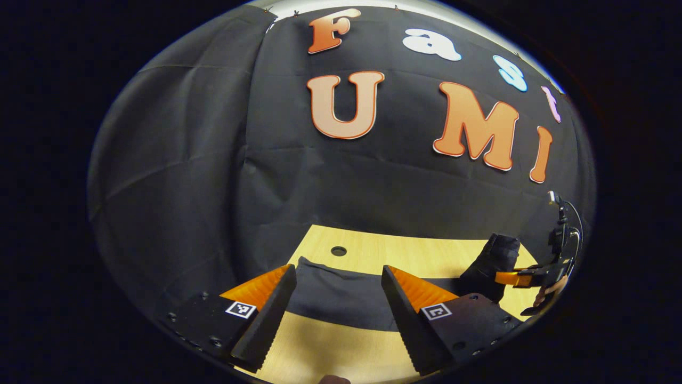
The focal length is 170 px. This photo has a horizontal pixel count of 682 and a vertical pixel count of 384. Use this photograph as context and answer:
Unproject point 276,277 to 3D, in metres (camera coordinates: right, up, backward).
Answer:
(-0.048, -0.070, -0.109)

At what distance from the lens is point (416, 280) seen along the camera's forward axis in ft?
0.34

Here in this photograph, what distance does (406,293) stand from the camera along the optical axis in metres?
0.09

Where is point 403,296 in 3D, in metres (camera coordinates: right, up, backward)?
(0.040, -0.073, -0.085)

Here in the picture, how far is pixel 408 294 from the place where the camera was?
0.09m

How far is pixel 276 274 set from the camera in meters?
0.11

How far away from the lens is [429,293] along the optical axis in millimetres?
84

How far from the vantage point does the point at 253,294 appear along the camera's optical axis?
0.270ft

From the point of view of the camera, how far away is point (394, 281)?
10.6cm

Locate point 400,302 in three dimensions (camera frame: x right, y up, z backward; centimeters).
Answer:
(3.9, -7.7, -8.4)

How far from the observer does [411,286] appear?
9.6 centimetres

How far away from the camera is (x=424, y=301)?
7.6 cm
